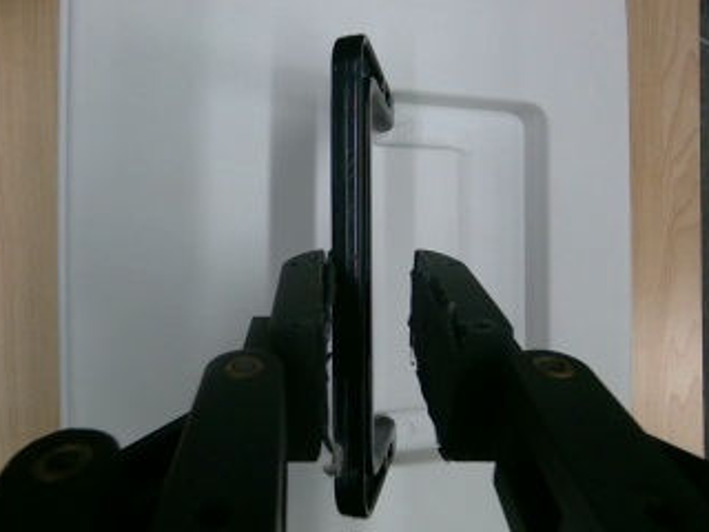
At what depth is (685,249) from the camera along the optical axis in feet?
1.161

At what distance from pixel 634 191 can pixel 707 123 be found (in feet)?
3.556

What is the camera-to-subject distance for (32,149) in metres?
0.245

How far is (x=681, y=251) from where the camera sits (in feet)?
1.158

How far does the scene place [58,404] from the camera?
9.77 inches

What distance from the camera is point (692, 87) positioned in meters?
0.357

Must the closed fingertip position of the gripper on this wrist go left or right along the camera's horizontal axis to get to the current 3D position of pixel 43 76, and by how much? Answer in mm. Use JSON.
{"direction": "left", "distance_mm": 169}

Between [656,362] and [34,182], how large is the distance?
0.410 meters

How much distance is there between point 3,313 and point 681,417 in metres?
0.438

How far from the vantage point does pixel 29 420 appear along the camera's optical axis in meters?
0.244

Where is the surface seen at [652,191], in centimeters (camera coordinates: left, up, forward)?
(-20.9, 5.2, 34.7)

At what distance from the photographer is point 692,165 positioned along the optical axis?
356 millimetres

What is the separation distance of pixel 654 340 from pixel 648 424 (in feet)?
0.194

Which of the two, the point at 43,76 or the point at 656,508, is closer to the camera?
the point at 656,508

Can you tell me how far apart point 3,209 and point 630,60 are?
1.333 ft

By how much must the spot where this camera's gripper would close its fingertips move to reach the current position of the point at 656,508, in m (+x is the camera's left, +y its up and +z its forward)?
(-0.027, -0.018, -0.064)

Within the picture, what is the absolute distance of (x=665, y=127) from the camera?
350 millimetres

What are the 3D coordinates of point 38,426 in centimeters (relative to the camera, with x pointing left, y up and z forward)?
(16.7, -8.5, 24.5)

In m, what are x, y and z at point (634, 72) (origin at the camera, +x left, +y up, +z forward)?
(-0.196, 0.136, 0.345)

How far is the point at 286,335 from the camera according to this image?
0.074 m

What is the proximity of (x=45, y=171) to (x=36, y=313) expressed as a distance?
75 millimetres
